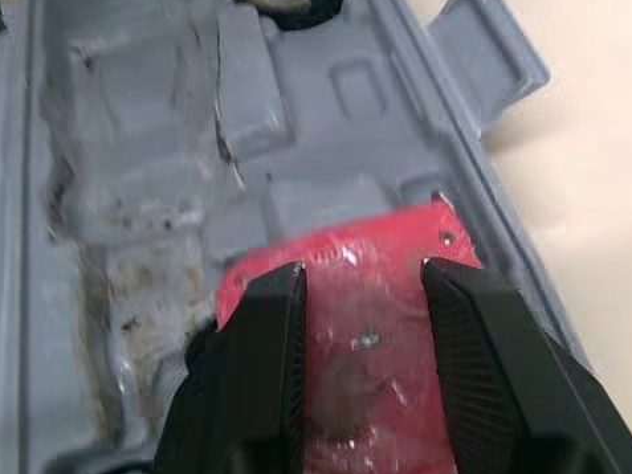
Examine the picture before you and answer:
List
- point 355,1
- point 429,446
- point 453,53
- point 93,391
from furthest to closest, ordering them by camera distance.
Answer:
point 355,1 → point 453,53 → point 93,391 → point 429,446

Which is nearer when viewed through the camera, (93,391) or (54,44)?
(93,391)

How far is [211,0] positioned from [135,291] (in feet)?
0.36

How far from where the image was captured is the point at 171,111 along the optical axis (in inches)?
6.27

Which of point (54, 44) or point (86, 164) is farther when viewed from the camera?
point (54, 44)

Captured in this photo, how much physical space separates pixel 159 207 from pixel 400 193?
2.59 inches

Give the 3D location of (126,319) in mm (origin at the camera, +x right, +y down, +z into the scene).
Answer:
(-47, 20, 128)

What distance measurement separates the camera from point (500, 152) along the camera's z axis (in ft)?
0.47

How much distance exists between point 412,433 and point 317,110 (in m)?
0.09

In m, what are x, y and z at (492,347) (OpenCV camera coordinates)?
(0.022, 0.014, 0.066)

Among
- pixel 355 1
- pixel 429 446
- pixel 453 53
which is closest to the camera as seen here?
pixel 429 446

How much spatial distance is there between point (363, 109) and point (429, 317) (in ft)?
0.24

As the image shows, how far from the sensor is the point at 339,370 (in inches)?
3.77

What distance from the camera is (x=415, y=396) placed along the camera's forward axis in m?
0.09

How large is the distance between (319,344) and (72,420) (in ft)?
0.20

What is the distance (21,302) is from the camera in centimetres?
12.8

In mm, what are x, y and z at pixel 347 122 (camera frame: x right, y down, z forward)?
(9, -33, 147)

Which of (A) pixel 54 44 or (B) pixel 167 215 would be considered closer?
(B) pixel 167 215

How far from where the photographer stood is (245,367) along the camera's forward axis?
66 mm

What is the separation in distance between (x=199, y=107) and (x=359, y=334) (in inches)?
3.71

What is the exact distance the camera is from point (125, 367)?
12.3 cm

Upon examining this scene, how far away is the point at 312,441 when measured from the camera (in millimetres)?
91

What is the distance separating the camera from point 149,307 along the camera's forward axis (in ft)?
0.42
